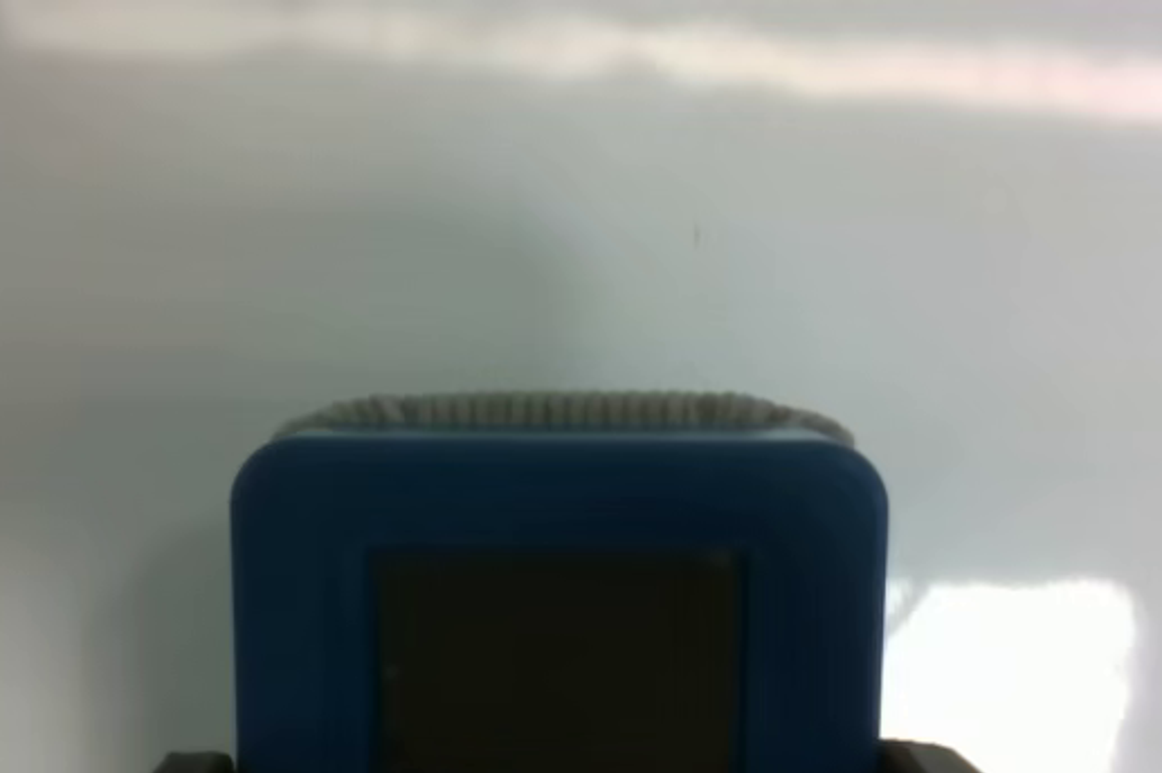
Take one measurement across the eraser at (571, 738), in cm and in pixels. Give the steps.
Real size ≈ 5.6 cm
Edges: (239, 738), (877, 738)
Size in the image = 877 − 239 = 638 px
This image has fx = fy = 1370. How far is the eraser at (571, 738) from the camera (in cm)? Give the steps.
Depth = focal length × real size / size in the image = 1370 × 5.6 / 638 = 12.0 cm
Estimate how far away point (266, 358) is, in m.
0.18
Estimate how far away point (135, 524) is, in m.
0.18
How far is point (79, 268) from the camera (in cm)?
17.4
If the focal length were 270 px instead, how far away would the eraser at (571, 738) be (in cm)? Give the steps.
Depth = focal length × real size / size in the image = 270 × 5.6 / 638 = 2.4 cm
